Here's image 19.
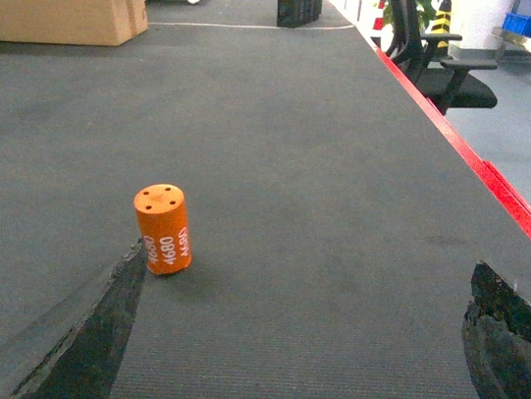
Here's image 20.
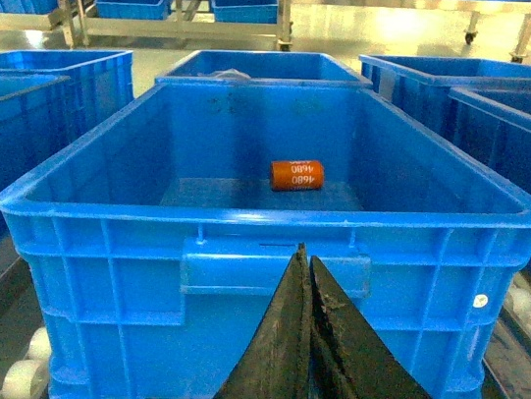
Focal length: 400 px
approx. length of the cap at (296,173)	0.082 m
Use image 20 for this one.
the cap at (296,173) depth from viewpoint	0.600 m
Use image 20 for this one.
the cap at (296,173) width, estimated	0.045 m
